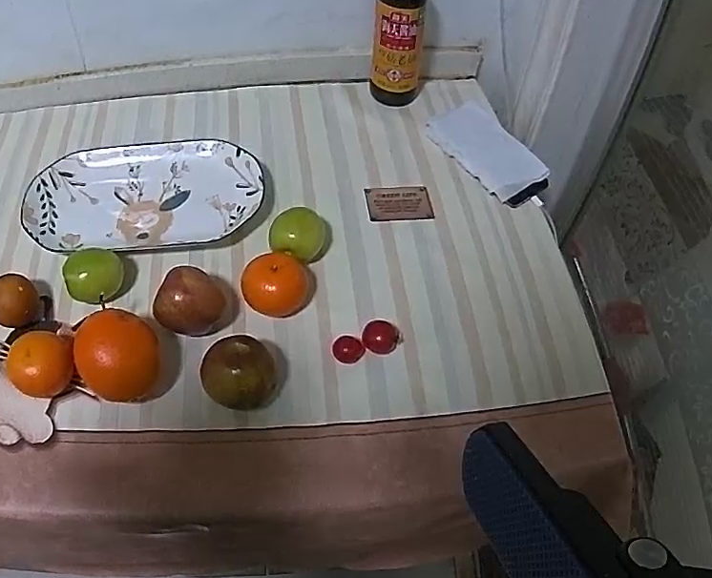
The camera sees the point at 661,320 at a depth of 64.9 centimeters.
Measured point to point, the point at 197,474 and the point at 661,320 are 54.8 centimeters apart.
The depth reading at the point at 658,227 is 64.5 centimeters.
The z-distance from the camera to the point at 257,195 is 61.6 centimeters.
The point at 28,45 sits 63.0 centimeters from the camera.
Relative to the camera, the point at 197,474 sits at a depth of 46.7 centimeters.
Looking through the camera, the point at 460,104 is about 76.9 centimeters away.
